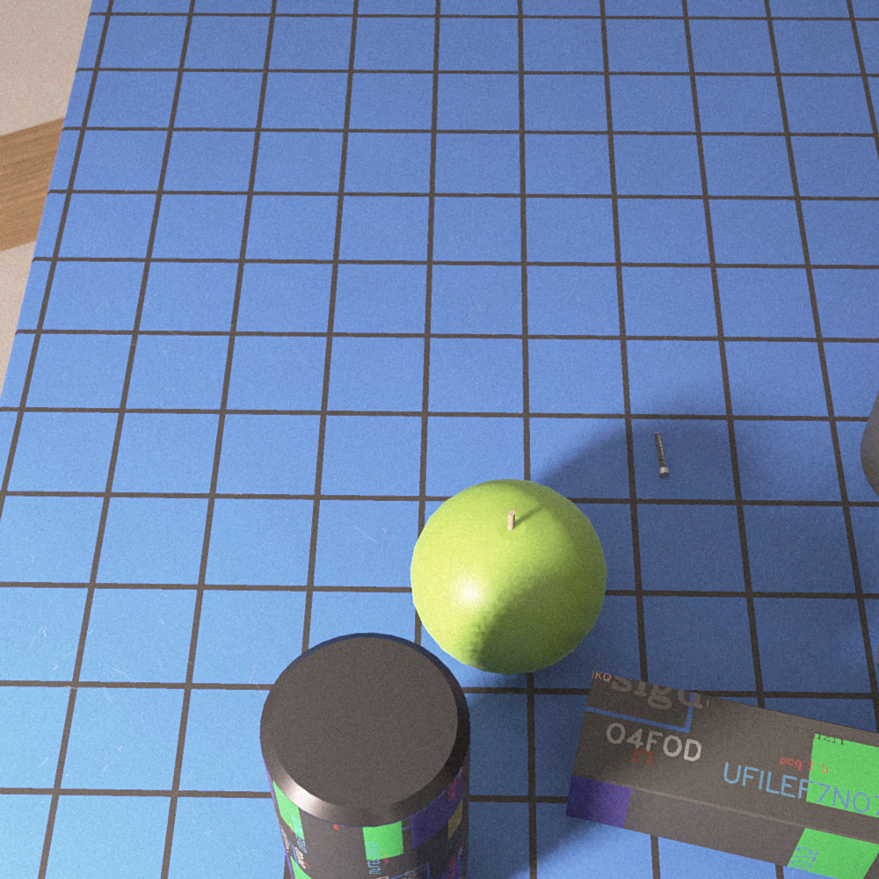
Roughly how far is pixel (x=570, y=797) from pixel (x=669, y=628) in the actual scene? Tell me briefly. roughly 3.7 inches
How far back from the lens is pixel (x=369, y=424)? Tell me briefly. It's about 27.7 inches away.
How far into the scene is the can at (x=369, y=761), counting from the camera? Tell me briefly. 18.8 inches from the camera.
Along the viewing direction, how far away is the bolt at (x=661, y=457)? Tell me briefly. Estimated at 27.1 inches.
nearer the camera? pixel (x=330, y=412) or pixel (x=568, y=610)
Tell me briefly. Pixel (x=568, y=610) is nearer the lens.
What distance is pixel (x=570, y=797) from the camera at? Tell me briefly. Approximately 22.8 inches.
